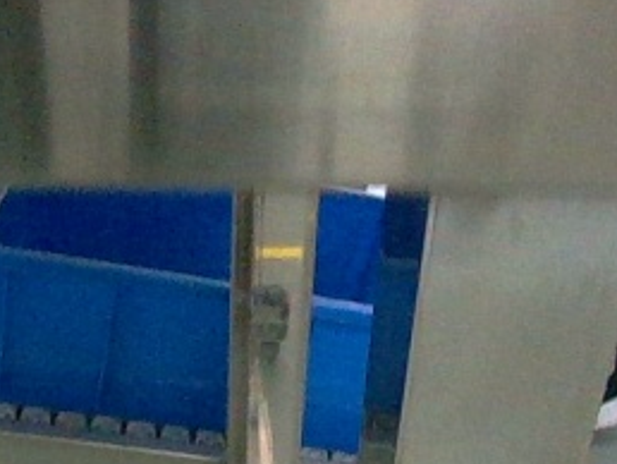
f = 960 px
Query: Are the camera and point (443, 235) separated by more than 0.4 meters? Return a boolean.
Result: false
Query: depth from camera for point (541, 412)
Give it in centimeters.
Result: Roughly 18.8 centimeters.
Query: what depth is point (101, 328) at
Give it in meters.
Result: 0.897 meters.
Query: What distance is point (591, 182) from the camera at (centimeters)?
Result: Its depth is about 16.3 centimeters.
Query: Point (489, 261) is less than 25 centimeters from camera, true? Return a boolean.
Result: true
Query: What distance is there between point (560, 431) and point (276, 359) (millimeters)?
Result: About 577 millimeters, straight-line.
